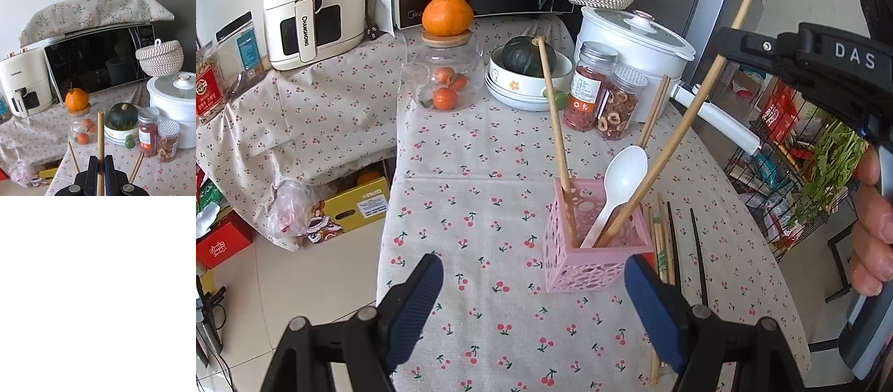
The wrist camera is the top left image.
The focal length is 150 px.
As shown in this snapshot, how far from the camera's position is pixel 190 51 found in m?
0.571

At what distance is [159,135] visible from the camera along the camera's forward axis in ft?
1.092

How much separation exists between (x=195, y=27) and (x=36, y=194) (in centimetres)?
118.9

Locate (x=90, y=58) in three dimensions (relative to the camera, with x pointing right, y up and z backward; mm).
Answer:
(-29, 154, -552)

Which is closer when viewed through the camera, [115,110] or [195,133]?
[195,133]

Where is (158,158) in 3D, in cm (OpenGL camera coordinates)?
(18.4, -17.6, -38.3)

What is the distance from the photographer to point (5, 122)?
61.4 centimetres

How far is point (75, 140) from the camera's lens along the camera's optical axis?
53.4 centimetres

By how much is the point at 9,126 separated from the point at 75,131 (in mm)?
367

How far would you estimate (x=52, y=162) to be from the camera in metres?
0.698

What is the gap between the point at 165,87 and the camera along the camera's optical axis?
0.394 meters

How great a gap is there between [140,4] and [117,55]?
0.797ft

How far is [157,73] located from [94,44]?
253mm

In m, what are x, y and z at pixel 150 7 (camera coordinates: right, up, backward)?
(0.201, 0.376, -0.480)

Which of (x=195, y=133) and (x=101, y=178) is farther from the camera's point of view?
(x=195, y=133)

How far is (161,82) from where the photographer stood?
431 mm

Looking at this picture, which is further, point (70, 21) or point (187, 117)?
point (70, 21)

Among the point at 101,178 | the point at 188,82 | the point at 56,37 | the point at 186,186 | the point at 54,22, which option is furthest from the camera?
the point at 56,37

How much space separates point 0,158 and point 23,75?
1.627ft

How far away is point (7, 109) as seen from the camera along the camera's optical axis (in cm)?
63.5

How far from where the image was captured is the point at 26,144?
63.2cm

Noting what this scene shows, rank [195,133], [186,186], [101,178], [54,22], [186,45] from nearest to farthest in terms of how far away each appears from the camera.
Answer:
1. [101,178]
2. [186,186]
3. [195,133]
4. [54,22]
5. [186,45]

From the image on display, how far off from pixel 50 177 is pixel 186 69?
3.012 feet
